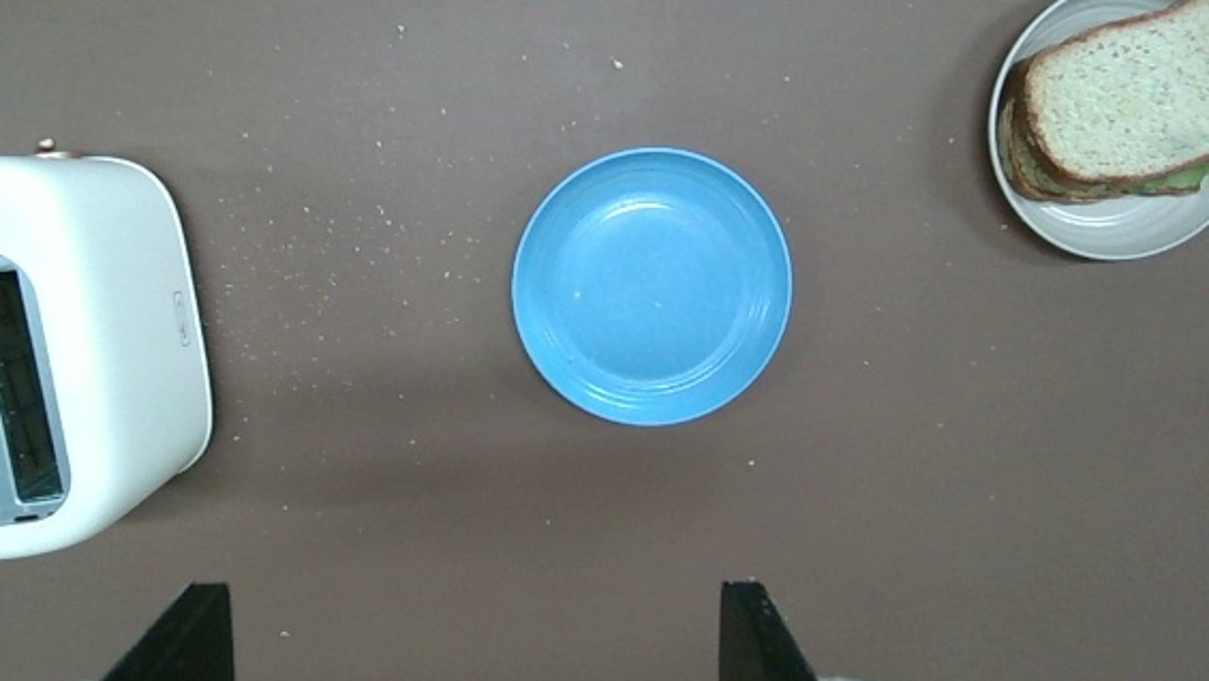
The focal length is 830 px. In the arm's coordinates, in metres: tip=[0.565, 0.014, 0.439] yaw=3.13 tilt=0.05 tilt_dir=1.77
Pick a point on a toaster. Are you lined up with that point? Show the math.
Toaster: at (18, 292)
Spot straight below the gripper: (510, 289)
Error right in the picture ~ -0.269 m
Error up in the picture ~ 0.023 m
Picture right, in the arm's axes = (cos(yaw), sin(yaw)) = (cos(3.13), sin(3.13)) = (-1.000, 0.012)
Picture up, in the arm's axes = (-sin(yaw), cos(yaw)) = (-0.012, -1.000)
Move = error right * picture right + error up * picture up = -0.269 * (-1.000, 0.012) + 0.023 * (-0.012, -1.000) = (0.269, -0.026) m
Goal = tip + move = (0.565, 0.014) + (0.269, -0.026) = (0.834, -0.012) m
Distance to move = sqrt(0.269**2 + (-0.026)**2) = 0.270 m
Lined up (within 0.02 m)? 0.270 >= 0.02, so no
